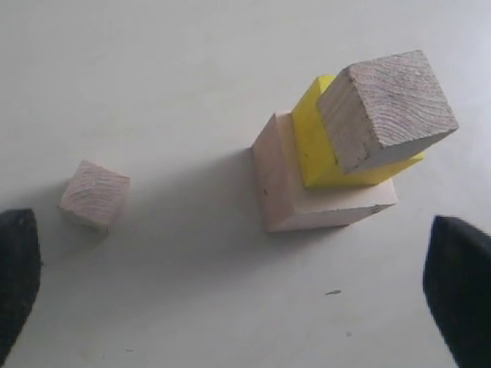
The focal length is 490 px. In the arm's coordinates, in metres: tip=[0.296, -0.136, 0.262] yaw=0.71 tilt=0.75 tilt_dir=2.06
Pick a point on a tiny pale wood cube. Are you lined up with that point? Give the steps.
Tiny pale wood cube: at (92, 200)
Going straight down, the gripper lands at: (159, 291)
Gap right in the image ≈ -0.054 m
Gap up in the image ≈ 0.060 m
Image right, in the arm's axes = (cos(yaw), sin(yaw)) = (cos(0.71), sin(0.71)) = (0.758, 0.652)
Image up, in the arm's axes = (-sin(yaw), cos(yaw)) = (-0.652, 0.758)
Move = gap right × image right + gap up × image up = -0.054 × (0.758, 0.652) + 0.060 × (-0.652, 0.758) = (-0.080, 0.010) m
Target = tip + move = (0.296, -0.136) + (-0.080, 0.010) = (0.216, -0.126) m
Distance to move = √((-0.080)² + 0.010²) = 0.081 m
Lined up (within 0.02 m)? 0.081 ≥ 0.02, so no
